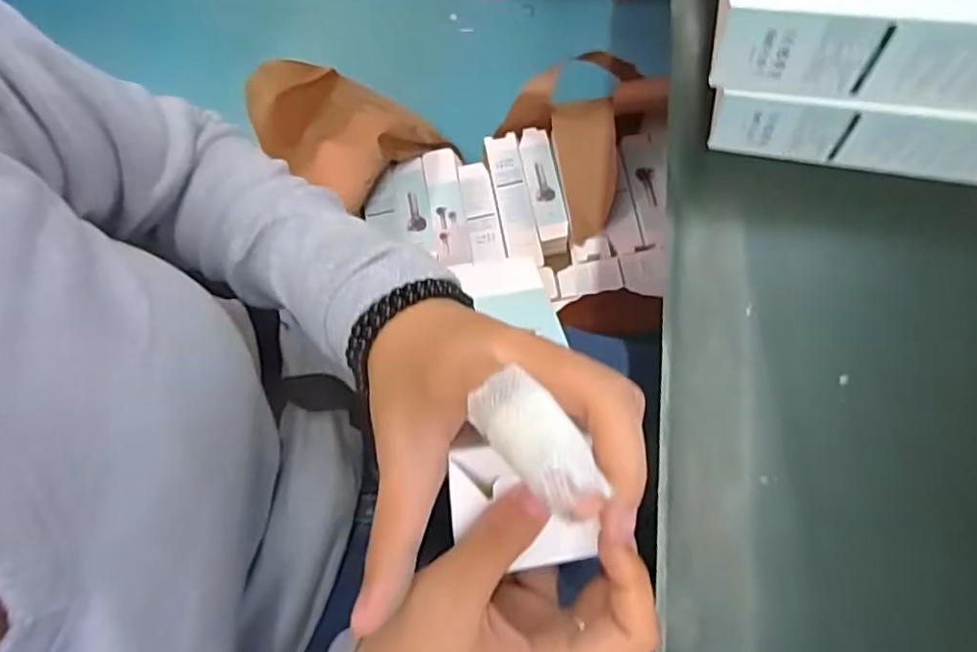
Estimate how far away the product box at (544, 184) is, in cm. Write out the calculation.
Opposite edges: (531, 128), (559, 252)
Real span ≈ 23.2 cm
Span in pixels = √((559 − 531)² + (252 − 128)²) = 127 px
Focal length ≈ 620 px
Distance from the camera = focal length × real span / span in pixels = 620 × 23.2 / 127 = 113.3 cm
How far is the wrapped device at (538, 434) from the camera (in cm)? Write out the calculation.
Opposite edges: (473, 390), (586, 518)
Real span ≈ 4.5 cm
Span in pixels = √((586 − 473)² + (518 − 390)²) = 171 px
Distance from the camera = focal length × real span / span in pixels = 620 × 4.5 / 171 = 16.3 cm
